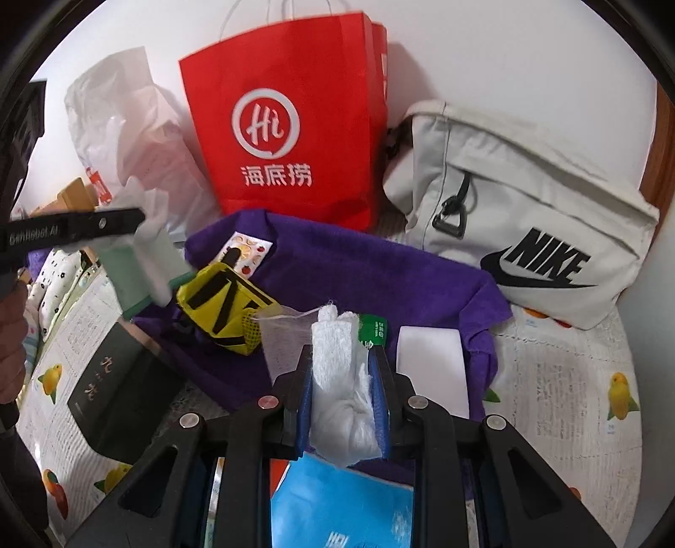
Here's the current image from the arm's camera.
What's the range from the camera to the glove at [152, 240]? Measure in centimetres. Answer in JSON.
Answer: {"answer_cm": 15}
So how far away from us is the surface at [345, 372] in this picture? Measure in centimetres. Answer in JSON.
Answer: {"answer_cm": 10}
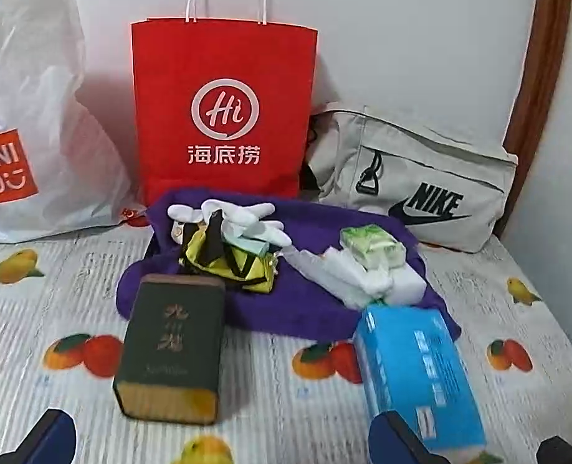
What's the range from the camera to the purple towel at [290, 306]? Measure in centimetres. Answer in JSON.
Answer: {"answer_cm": 37}
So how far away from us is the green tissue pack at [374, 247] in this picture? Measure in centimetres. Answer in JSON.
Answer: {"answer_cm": 44}
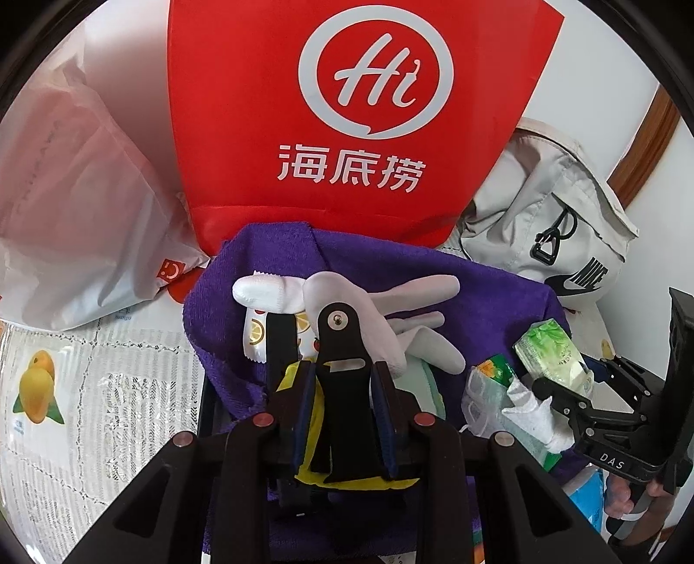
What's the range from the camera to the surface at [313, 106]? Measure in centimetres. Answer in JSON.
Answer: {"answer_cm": 11}
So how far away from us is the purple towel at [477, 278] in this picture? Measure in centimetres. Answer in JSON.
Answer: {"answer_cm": 22}
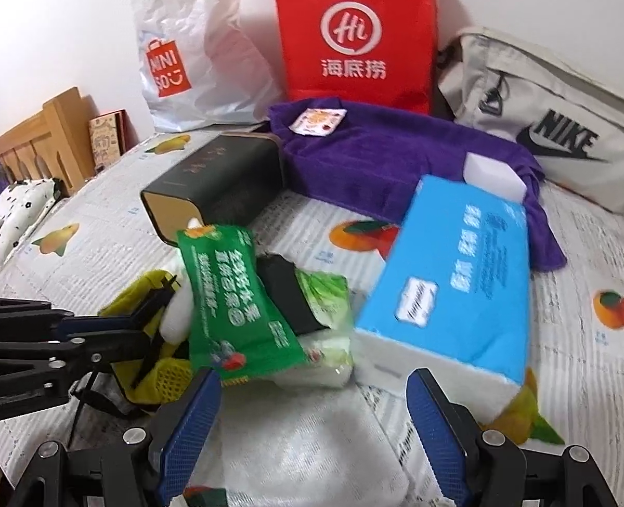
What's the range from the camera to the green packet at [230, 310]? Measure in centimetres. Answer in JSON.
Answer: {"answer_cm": 17}
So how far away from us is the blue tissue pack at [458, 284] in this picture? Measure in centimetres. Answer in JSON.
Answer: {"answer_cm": 15}
